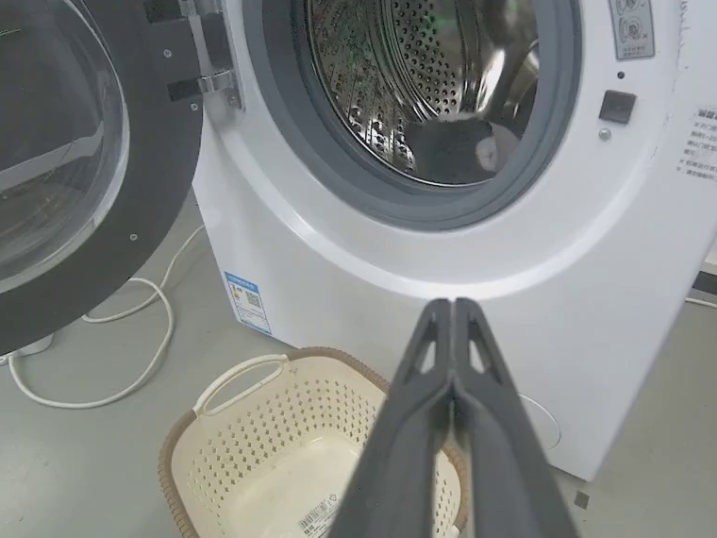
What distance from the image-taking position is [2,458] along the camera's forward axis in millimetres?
706

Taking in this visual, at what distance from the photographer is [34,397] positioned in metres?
0.79

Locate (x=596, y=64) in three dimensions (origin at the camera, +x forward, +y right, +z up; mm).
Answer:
(319, 173, 152)

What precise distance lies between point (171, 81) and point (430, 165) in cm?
29.3

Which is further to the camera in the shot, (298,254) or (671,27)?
(298,254)

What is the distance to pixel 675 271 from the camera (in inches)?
13.31

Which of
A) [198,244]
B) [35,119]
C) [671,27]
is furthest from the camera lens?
[198,244]

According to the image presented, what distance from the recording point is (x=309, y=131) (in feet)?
1.80

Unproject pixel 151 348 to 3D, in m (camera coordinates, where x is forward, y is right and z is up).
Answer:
(0.857, -0.352, -0.138)

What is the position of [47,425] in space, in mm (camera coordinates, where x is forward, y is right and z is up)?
(746, -457, -232)

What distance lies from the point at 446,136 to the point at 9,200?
1.451ft

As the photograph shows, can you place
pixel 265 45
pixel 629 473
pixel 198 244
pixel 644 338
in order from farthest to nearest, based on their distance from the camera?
1. pixel 198 244
2. pixel 629 473
3. pixel 265 45
4. pixel 644 338

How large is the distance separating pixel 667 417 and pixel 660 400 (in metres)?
0.03

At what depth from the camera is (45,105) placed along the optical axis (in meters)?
0.45

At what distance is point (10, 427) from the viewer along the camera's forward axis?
29.50 inches

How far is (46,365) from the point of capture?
84.6cm

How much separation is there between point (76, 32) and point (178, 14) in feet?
0.31

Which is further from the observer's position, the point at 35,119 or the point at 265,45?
the point at 265,45

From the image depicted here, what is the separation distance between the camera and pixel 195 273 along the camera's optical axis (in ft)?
3.36

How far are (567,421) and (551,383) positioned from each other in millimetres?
60

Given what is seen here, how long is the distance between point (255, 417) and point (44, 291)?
0.26m

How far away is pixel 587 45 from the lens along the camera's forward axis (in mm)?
317
